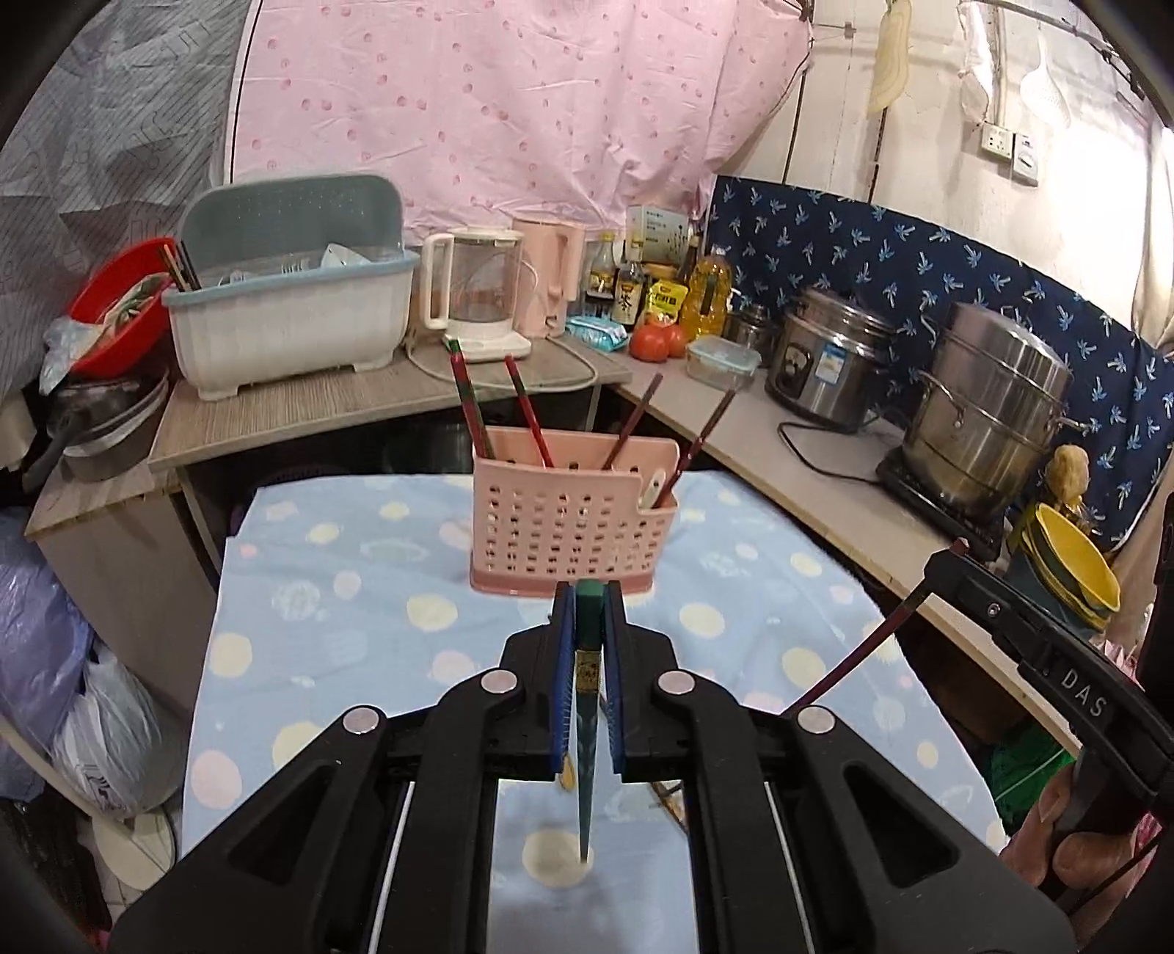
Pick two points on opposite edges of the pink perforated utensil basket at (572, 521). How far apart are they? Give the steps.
Physical size ≈ 17.8 cm
Edges: (473, 509), (672, 521)
Size in pixels = √((672 - 473)² + (521 - 509)²) = 199 px
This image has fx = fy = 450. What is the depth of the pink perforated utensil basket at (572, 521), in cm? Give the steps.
Depth = focal length × physical size / size in pixels = 450 × 17.8 / 199 = 40.3 cm
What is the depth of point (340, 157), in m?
0.583
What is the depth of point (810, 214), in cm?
94.2
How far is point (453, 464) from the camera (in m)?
0.845
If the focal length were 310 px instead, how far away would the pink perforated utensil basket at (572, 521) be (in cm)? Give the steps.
Depth = focal length × physical size / size in pixels = 310 × 17.8 / 199 = 27.7 cm
